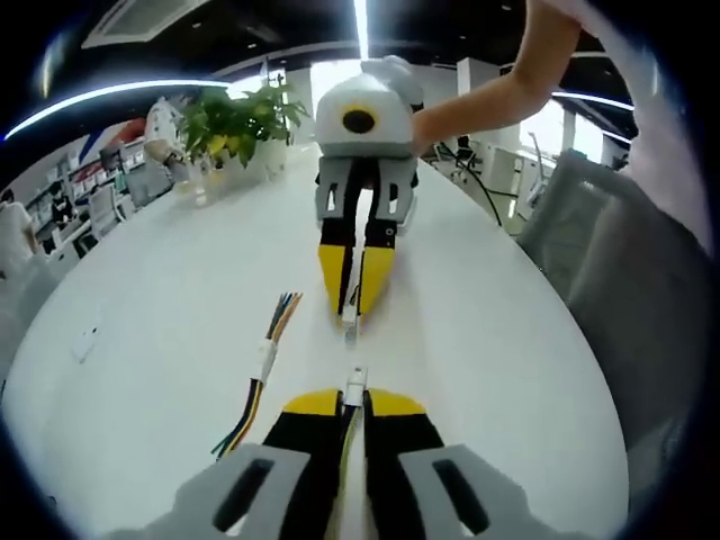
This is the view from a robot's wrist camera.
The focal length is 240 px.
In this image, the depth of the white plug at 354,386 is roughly 125 mm.
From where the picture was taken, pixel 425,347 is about 166 mm away.
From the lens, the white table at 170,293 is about 224 mm away.
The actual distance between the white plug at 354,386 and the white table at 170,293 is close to 252 mm.
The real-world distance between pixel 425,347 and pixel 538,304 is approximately 138 mm.
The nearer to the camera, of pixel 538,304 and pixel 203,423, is pixel 203,423.
